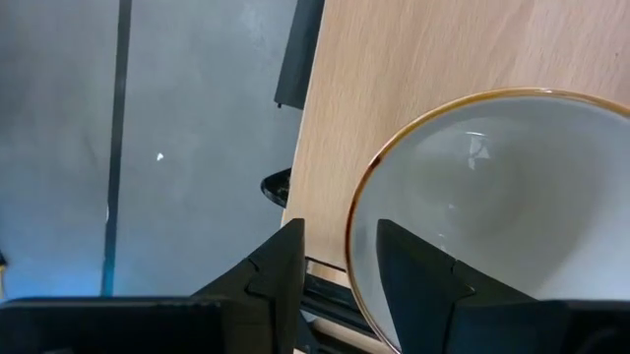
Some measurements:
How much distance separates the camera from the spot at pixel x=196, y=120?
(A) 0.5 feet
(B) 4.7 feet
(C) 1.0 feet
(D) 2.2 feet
B
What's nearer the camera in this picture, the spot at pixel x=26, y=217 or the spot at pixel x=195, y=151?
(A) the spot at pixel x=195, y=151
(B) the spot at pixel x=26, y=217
A
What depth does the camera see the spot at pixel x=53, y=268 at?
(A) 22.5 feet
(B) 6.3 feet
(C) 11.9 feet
B
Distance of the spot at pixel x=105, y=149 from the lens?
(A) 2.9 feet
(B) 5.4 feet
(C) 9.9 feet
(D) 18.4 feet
B
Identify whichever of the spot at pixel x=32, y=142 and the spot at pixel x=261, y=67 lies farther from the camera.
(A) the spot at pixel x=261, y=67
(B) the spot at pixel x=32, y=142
B
